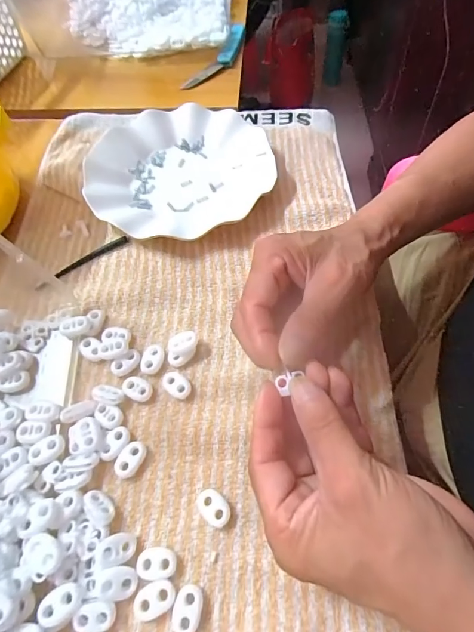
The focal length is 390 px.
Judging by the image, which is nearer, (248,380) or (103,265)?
(248,380)

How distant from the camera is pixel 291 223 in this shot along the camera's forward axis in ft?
1.19

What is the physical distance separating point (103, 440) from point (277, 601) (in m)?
0.14

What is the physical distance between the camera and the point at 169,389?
29.6 cm

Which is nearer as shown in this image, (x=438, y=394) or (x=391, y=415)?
(x=391, y=415)

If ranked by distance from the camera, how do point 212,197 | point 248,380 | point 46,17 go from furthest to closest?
point 46,17
point 212,197
point 248,380

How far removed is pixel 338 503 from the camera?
19.0cm

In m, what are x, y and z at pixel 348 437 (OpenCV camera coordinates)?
(0.057, 0.058, 0.204)

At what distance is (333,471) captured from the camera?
0.645 ft

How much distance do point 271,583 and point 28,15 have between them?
0.74 meters

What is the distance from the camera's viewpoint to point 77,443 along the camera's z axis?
278 mm

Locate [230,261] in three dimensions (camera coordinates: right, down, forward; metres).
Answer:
(-0.005, -0.052, 0.345)

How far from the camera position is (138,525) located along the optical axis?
10.46 inches

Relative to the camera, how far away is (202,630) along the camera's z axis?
0.24 metres

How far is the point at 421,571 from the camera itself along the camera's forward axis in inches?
6.78

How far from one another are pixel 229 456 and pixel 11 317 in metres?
0.20

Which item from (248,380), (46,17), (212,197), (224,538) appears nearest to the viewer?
(224,538)

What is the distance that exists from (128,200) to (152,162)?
0.06 meters

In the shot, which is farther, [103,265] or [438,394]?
[103,265]

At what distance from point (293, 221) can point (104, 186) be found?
0.19 m

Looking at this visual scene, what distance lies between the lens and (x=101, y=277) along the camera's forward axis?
1.148 feet

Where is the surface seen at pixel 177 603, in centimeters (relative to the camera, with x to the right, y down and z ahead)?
(-3.1, 15.4, 24.2)

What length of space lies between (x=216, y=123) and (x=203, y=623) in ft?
1.38
